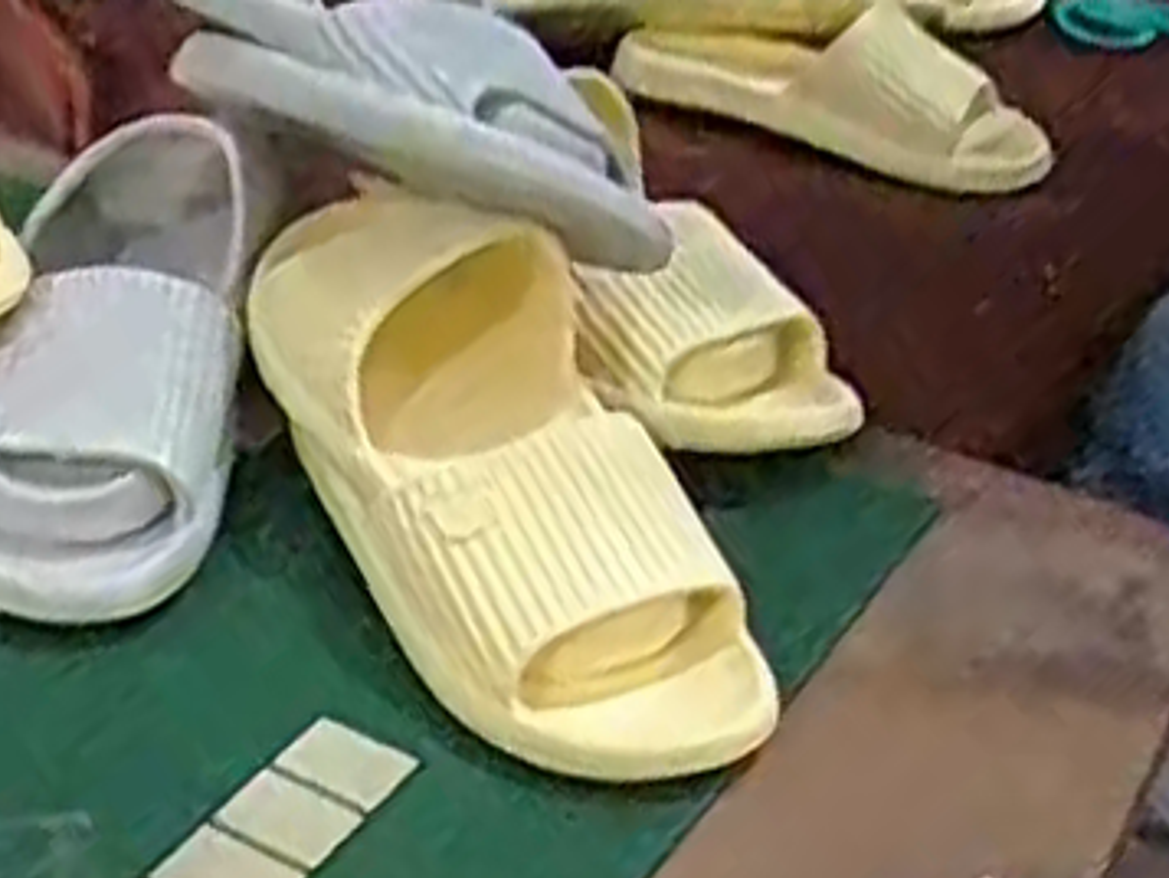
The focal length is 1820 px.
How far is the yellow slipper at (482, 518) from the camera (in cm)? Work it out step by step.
Opposite edges: (366, 184), (678, 779)
True span parallel to the image plane ≈ 23.1 cm
Span in pixels = sqrt((678 - 366)^2 + (779 - 184)^2) = 672 px
Depth = focal length * true span / span in pixels = 1820 * 23.1 / 672 = 62.6 cm
